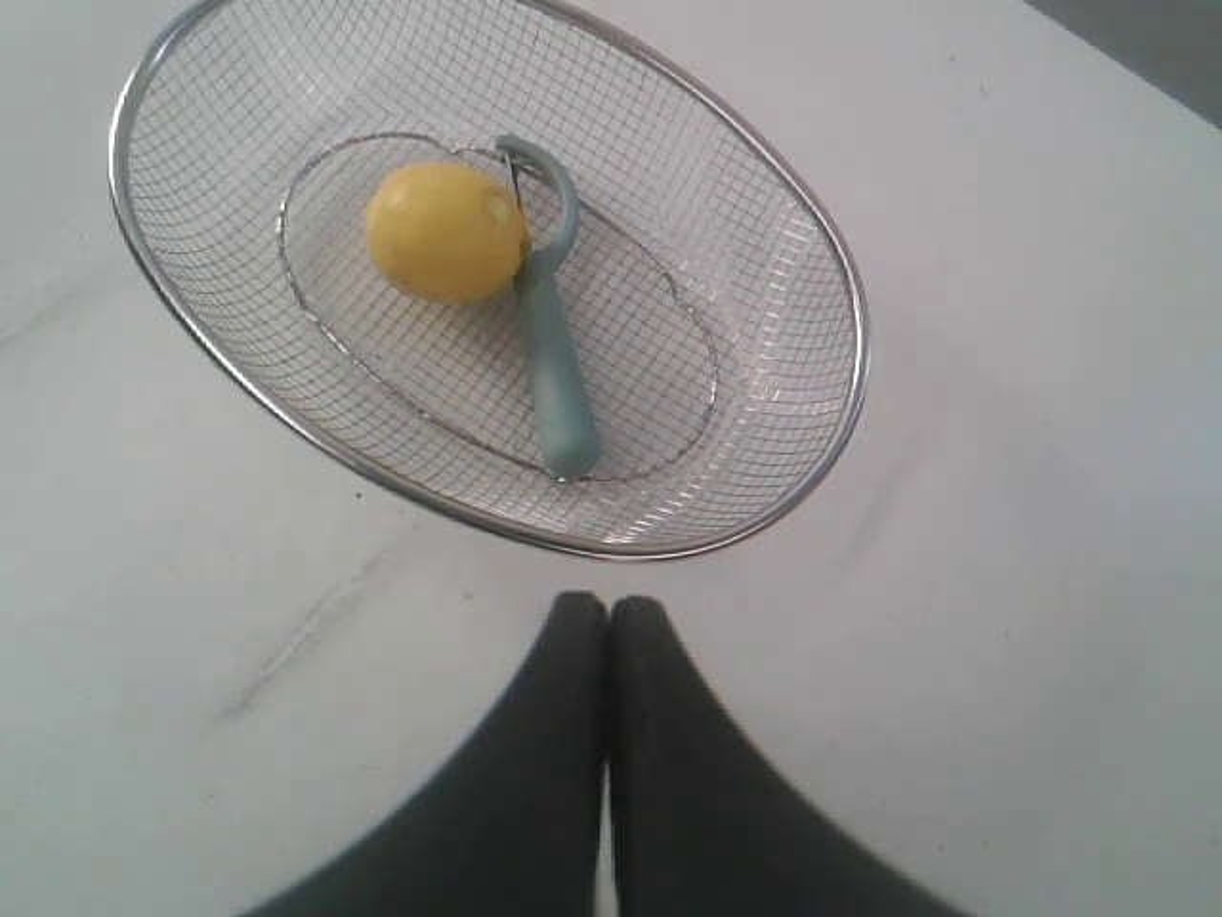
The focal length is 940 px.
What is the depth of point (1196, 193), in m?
0.488
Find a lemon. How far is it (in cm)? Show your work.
Position in the image: (443, 224)
Opposite edges: (367, 233), (526, 233)
Size in pixels = 526 − 367 = 159 px
True size ≈ 6.3 cm
Depth = focal length × true size / size in pixels = 940 × 6.3 / 159 = 37.2 cm
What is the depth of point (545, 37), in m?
0.420
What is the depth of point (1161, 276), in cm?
46.8
